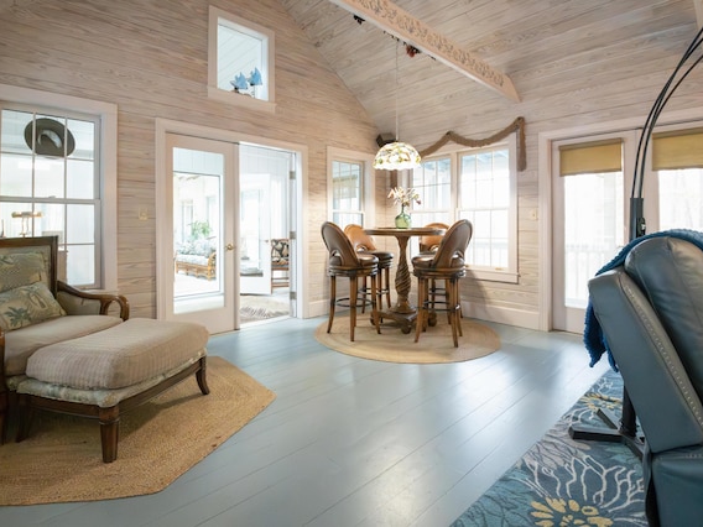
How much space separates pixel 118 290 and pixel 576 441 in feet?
11.7

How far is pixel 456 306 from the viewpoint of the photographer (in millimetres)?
3876

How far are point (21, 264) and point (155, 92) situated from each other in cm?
195

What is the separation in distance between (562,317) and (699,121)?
211cm

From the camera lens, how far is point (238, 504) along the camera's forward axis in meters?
1.60

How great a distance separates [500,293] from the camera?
4.83 meters

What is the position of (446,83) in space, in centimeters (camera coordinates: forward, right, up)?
(479, 110, 211)

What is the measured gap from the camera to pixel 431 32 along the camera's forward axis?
3.45 metres

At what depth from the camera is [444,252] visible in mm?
3693

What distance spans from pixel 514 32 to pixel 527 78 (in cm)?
57

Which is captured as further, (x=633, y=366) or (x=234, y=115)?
(x=234, y=115)

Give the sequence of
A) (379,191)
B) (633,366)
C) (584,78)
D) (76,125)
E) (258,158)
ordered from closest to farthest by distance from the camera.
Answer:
(633,366) → (76,125) → (584,78) → (379,191) → (258,158)

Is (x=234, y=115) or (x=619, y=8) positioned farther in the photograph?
(x=234, y=115)

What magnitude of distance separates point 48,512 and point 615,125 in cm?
490

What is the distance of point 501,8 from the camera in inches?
146

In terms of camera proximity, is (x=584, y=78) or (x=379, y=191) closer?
(x=584, y=78)

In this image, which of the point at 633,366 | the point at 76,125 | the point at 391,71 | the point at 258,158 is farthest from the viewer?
the point at 258,158

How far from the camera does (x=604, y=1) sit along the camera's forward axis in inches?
133

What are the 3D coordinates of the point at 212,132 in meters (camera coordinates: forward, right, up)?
(4.07, -1.42, 1.33)

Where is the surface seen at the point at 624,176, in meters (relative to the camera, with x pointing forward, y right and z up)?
(3.96, 2.60, 0.83)

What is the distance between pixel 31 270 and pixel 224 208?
75.5 inches

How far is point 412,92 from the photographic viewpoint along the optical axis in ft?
16.8

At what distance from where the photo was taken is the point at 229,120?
4.22m
